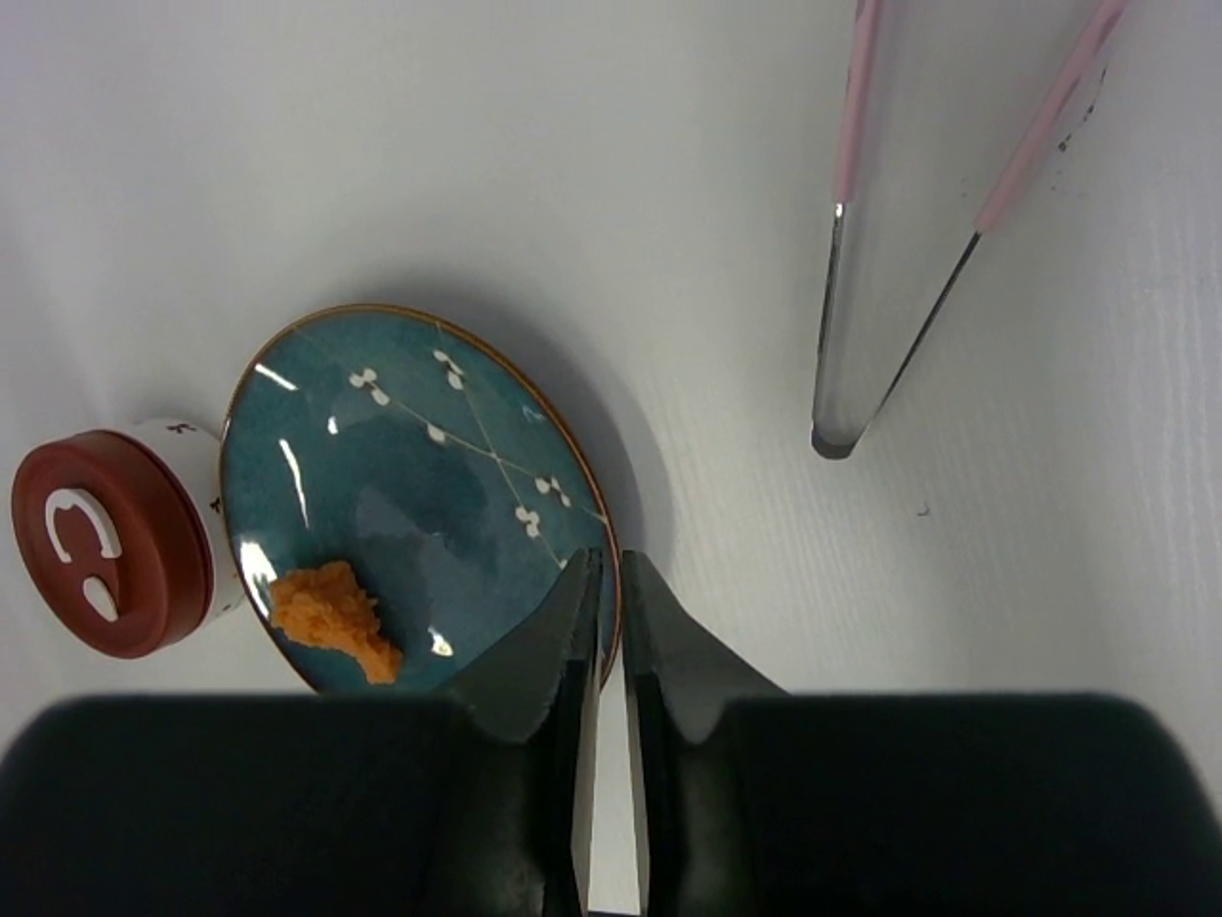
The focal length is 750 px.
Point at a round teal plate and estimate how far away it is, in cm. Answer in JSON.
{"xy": [388, 447], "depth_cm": 34.2}
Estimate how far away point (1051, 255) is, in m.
0.225
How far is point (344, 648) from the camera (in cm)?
35.1
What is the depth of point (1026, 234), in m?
0.226
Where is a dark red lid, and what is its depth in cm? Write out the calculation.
Location: (128, 558)
Endpoints: (61, 442), (162, 644)
Size in the image = √((162 − 61)² + (644 − 442)²) = 226 px
True size ≈ 10.7 cm
Depth = focal length × true size / size in the image = 750 × 10.7 / 226 = 35.5 cm
